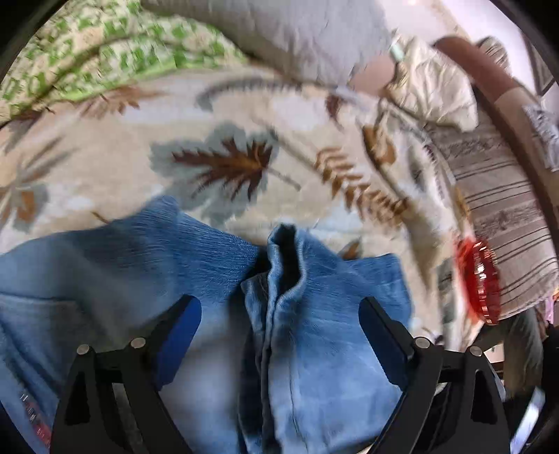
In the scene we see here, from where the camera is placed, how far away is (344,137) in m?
0.31

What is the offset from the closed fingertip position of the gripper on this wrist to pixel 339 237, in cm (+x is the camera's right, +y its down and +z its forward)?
(6.3, -3.8, 8.6)

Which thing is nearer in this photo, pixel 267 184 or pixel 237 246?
pixel 237 246

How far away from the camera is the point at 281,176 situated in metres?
0.22

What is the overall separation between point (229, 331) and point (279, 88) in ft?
1.18

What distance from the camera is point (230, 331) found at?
117 millimetres

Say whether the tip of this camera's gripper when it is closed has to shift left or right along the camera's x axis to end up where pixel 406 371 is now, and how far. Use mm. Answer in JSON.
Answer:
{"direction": "right", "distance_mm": 47}

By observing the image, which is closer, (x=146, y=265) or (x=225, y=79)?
(x=146, y=265)

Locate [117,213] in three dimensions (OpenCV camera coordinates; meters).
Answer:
(-0.133, -0.022, 0.139)

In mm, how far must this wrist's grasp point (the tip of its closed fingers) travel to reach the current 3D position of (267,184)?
120

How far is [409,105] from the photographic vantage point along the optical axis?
49.6 centimetres

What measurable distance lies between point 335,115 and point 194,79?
0.25 meters

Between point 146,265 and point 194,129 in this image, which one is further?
point 194,129

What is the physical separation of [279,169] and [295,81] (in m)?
0.24

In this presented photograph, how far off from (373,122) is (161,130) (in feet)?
1.33

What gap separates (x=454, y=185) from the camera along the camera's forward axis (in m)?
0.41

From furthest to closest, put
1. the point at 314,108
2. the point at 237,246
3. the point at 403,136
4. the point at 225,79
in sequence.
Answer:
1. the point at 403,136
2. the point at 314,108
3. the point at 225,79
4. the point at 237,246

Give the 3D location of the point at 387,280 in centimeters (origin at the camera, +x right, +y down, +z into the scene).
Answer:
(9.9, 3.6, 17.5)

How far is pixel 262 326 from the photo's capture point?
0.11 m

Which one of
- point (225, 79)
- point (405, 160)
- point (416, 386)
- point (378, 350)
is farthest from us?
point (405, 160)

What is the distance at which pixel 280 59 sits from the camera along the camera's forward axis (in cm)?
28.8

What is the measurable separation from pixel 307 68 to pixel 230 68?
138 millimetres

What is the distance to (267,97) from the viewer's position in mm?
274

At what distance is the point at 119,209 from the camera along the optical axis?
142 millimetres

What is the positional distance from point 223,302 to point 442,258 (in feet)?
0.92

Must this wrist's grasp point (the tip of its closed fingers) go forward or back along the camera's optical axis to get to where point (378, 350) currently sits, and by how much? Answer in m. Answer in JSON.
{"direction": "back", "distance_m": 0.049}

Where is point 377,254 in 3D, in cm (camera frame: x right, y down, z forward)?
(11.6, 1.7, 23.2)
